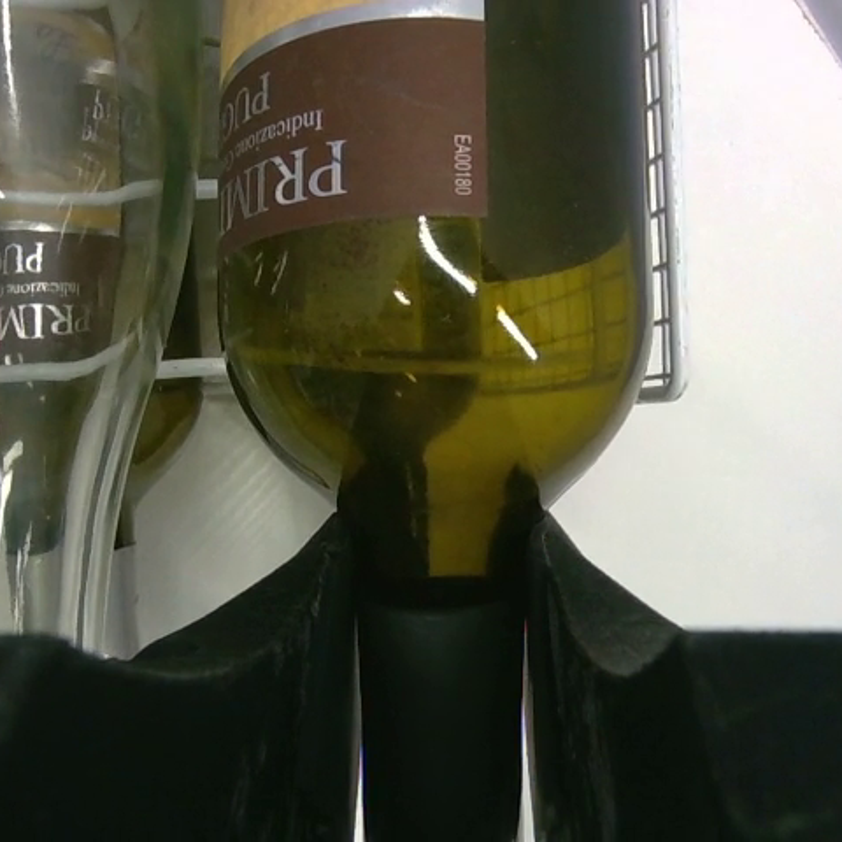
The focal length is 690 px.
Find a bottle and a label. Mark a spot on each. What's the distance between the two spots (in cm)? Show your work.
Bottle: pixel (434, 281), depth ~ 9.9 cm
Label: pixel (353, 113), depth ~ 9.8 cm
Gap in the image plane ~ 2.6 cm
Depth gap = 9.9 - 9.8 = 0.1 cm
Distance = sqrt(gap in the image plane**2 + depth gap**2) = sqrt(2.6**2 + 0.1**2) = 2.6 cm
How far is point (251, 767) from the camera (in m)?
0.064
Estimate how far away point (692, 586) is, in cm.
33.4
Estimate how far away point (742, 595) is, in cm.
34.6
